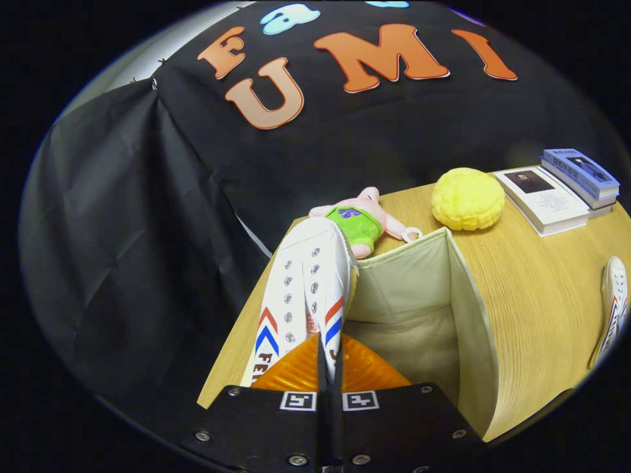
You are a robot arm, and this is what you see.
Need depth of the white shoe located at x=305, y=289 from the camera.
Answer:
Roughly 15 centimeters
how far is the surface at x=186, y=231 from the white shoe located at x=305, y=289 in real life
Answer:
Roughly 84 centimeters
how far is it the yellow knobbly ball located at x=468, y=198 to the pink plush toy located at x=364, y=220
Answer:
Roughly 20 centimeters
quick q: the pink plush toy located at x=364, y=220 under 70 centimeters from the cam? (Y/N)
Answer:
Y
Depth of the yellow knobbly ball located at x=468, y=198 from the viewer?
Answer:
Roughly 30 centimeters
Please report the distance between the lens and the surface at x=211, y=296.
Answer:
Roughly 83 centimeters
please estimate depth for the surface at x=186, y=218
Answer:
Roughly 78 centimeters
